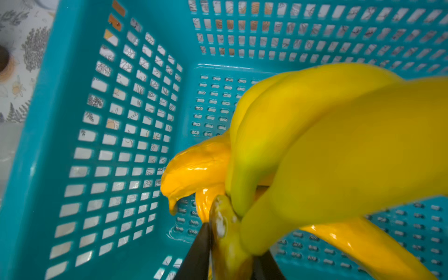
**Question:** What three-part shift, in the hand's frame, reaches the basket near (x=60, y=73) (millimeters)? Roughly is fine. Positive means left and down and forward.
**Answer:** 93, -81, 30

